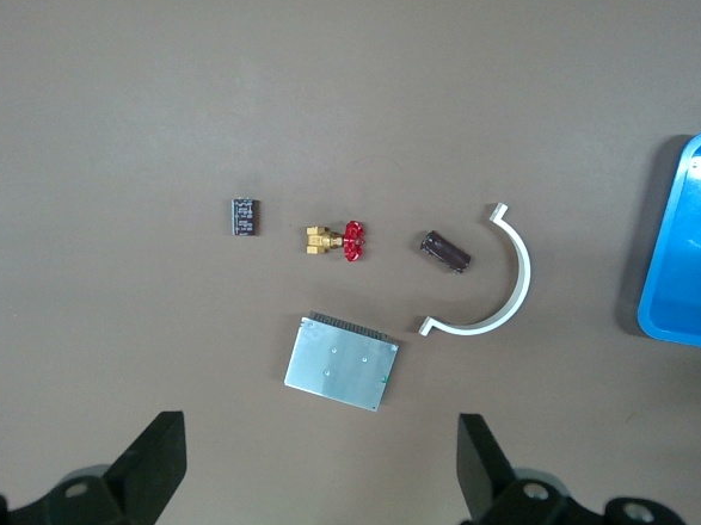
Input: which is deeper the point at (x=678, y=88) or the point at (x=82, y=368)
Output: point at (x=82, y=368)
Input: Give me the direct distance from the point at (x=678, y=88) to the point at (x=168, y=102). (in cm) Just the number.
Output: 64.4
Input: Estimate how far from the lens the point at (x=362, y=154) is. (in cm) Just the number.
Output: 60.0
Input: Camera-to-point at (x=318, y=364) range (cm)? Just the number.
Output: 61.1
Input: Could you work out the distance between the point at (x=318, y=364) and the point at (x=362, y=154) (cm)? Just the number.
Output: 28.1
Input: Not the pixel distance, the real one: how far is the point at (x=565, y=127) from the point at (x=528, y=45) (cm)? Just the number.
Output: 11.0
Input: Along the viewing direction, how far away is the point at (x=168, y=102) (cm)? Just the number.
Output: 60.1
